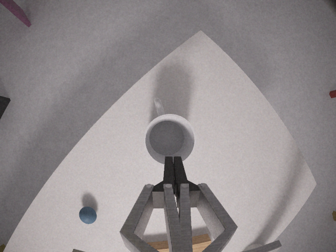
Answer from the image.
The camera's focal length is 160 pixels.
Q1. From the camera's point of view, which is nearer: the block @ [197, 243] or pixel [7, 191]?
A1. block @ [197, 243]

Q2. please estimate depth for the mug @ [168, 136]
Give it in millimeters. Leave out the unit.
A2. 333

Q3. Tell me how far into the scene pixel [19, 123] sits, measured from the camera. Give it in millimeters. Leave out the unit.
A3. 1055

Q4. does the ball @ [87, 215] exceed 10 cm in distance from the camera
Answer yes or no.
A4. Yes.

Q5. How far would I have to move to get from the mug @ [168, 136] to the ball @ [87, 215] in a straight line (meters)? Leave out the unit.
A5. 0.253

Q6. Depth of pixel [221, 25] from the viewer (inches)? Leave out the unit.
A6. 47.2

